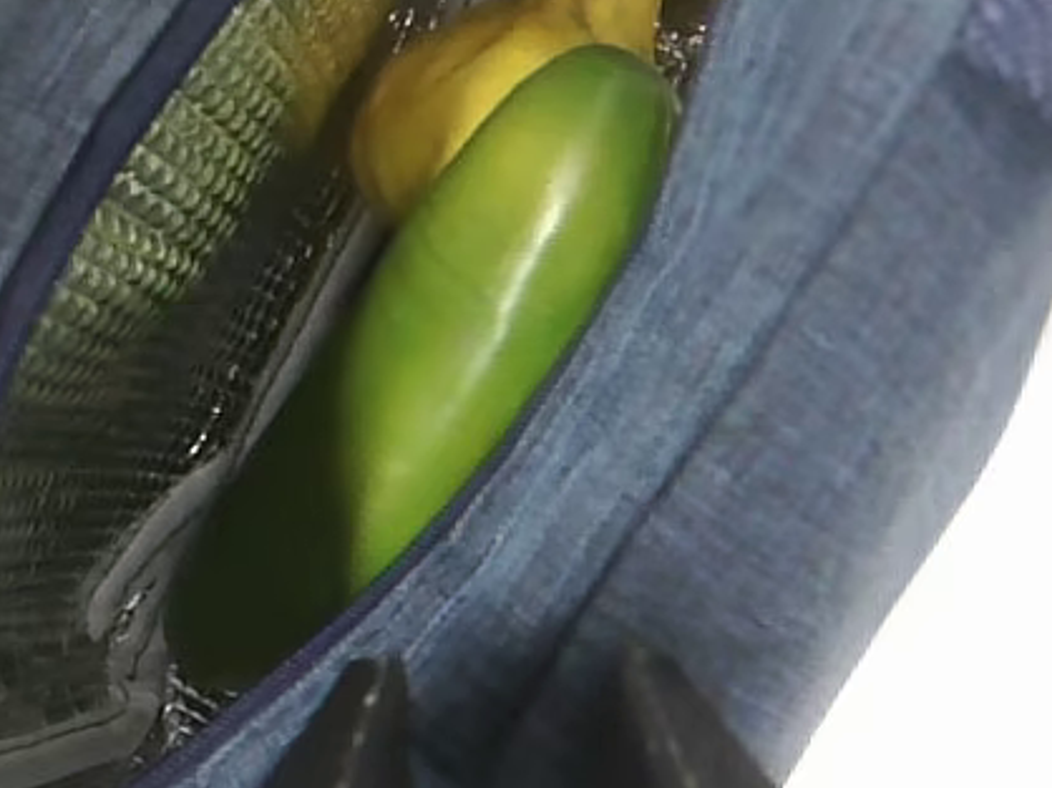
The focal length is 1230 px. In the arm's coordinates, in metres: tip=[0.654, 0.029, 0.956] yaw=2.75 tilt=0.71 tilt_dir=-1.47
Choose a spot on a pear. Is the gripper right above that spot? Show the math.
Pear: pixel (489, 51)
Going straight down, the gripper lands at: (504, 739)
Offset right in the image ≈ -0.035 m
Offset up in the image ≈ 0.127 m
Image right, in the arm's axes = (cos(yaw), sin(yaw)) = (cos(2.75), sin(2.75)) = (-0.924, 0.382)
Image up, in the arm's axes = (-sin(yaw), cos(yaw)) = (-0.382, -0.924)
Move = offset right × image right + offset up × image up = -0.035 × (-0.924, 0.382) + 0.127 × (-0.382, -0.924) = (-0.016, -0.131) m
Target = tip + move = (0.654, 0.029) + (-0.016, -0.131) = (0.638, -0.102) m
Distance to move = √((-0.016)² + (-0.131)²) = 0.132 m
Lined up (within 0.02 m)? 0.132 ≥ 0.02, so no
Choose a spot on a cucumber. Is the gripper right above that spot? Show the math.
Cucumber: pixel (464, 328)
Going straight down, the gripper lands at: (504, 739)
Offset right in the image ≈ -0.040 m
Offset up in the image ≈ 0.071 m
Image right, in the arm's axes = (cos(yaw), sin(yaw)) = (cos(2.75), sin(2.75)) = (-0.924, 0.382)
Image up, in the arm's axes = (-sin(yaw), cos(yaw)) = (-0.382, -0.924)
Move = offset right × image right + offset up × image up = -0.040 × (-0.924, 0.382) + 0.071 × (-0.382, -0.924) = (0.010, -0.081) m
Target = tip + move = (0.654, 0.029) + (0.010, -0.081) = (0.664, -0.052) m
Distance to move = √(0.010² + (-0.081)²) = 0.082 m
Lined up (within 0.02 m)? 0.082 ≥ 0.02, so no
